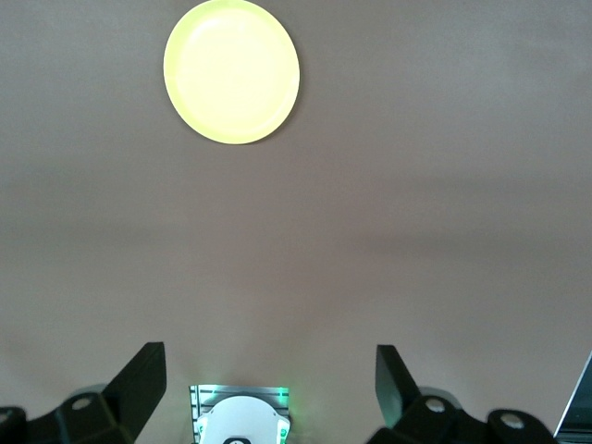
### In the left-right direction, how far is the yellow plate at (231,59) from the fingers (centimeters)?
7.9 cm to the left to line up with the yellow plate at (231,59).

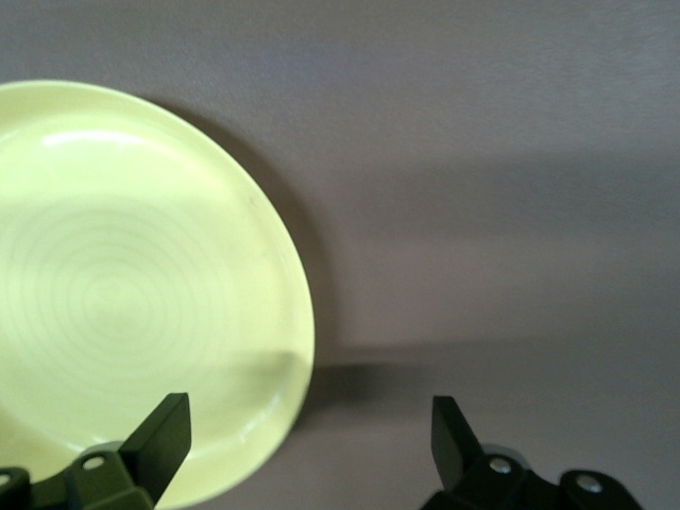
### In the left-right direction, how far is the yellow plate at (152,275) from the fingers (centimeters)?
7.0 cm to the left to line up with the yellow plate at (152,275).

